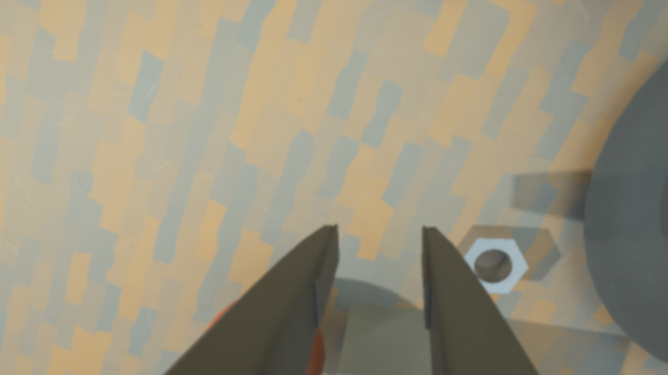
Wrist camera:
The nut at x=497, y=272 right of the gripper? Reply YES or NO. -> YES
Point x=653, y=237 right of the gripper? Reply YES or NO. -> YES
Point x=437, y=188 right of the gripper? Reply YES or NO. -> YES
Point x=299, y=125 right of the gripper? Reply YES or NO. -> NO
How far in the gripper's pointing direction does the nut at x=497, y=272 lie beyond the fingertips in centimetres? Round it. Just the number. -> 6
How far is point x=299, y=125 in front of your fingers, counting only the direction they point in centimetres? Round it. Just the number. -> 7
